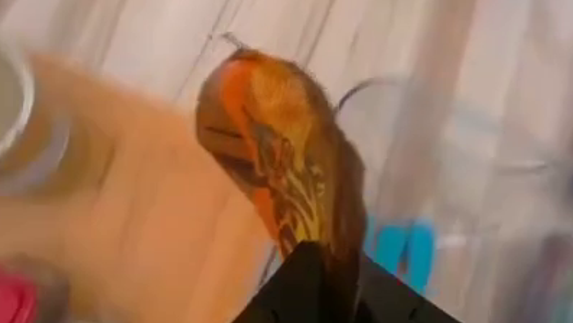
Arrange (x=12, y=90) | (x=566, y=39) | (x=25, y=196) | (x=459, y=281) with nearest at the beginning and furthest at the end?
(x=12, y=90) < (x=25, y=196) < (x=459, y=281) < (x=566, y=39)

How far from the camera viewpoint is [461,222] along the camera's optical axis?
1.123 feet

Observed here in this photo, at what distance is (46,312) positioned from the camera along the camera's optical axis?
247mm

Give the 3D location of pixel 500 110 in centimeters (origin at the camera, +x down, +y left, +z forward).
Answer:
(-4.0, -16.9, 37.2)

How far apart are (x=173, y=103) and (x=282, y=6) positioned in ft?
0.360

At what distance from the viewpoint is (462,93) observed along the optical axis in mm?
368

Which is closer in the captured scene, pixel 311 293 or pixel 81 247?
pixel 311 293

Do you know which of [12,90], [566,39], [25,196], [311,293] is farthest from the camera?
[566,39]

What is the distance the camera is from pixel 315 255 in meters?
0.095

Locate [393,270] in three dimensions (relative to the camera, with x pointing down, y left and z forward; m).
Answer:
(0.075, -0.073, 0.317)

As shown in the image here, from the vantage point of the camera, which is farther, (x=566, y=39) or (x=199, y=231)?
(x=566, y=39)

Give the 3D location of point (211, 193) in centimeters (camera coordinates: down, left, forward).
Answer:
(2.2, 4.9, 30.7)

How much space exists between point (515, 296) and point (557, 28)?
0.765 feet

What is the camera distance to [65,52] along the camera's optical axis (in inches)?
12.06

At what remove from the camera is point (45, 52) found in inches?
11.95

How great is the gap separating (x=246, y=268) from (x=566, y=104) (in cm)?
29.7

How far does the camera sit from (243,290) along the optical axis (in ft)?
0.974

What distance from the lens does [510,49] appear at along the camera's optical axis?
388 mm

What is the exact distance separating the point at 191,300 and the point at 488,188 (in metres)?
0.233

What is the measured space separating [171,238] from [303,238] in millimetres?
207

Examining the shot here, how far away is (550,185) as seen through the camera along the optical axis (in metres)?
0.367

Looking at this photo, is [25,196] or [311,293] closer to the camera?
[311,293]

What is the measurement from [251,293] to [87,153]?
137 mm
